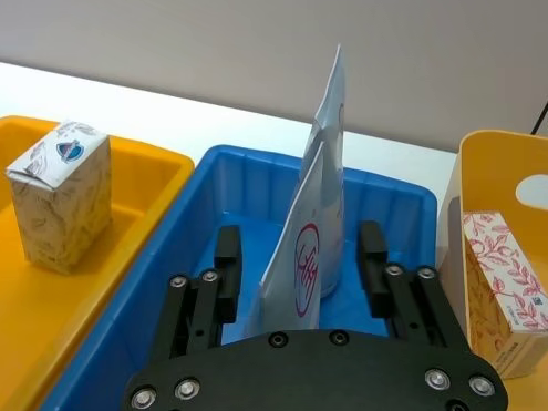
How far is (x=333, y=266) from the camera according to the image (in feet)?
0.970

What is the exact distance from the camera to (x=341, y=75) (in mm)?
231

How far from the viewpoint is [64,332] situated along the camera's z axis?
21.9cm

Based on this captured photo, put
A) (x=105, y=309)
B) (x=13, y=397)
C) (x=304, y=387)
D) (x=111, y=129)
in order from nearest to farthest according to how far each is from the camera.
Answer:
(x=304, y=387), (x=13, y=397), (x=105, y=309), (x=111, y=129)

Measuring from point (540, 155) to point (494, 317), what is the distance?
120 millimetres

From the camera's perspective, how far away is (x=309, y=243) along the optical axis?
0.172 metres

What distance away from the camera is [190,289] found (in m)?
0.151

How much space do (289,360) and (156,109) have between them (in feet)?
1.435

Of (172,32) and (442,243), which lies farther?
(172,32)

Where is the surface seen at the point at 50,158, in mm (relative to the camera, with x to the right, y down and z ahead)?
(-133, -28, 261)

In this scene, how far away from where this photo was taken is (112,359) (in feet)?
0.759

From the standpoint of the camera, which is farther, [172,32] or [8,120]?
[172,32]

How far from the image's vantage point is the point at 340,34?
1.411ft

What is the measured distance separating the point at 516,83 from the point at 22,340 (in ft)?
1.556

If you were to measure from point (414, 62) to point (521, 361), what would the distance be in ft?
0.956

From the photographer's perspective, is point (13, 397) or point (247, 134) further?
point (247, 134)

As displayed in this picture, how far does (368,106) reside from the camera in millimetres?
477

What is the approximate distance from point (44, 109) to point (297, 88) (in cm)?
28.3

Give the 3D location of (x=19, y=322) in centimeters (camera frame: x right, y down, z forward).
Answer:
(-17.0, 7.8, 29.6)

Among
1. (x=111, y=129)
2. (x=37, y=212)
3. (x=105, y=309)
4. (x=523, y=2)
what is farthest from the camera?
(x=111, y=129)

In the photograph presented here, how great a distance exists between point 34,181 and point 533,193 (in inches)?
16.97

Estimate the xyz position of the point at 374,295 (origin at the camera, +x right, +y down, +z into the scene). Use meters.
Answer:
(0.035, 0.031, 0.151)

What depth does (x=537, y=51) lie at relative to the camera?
39.5cm
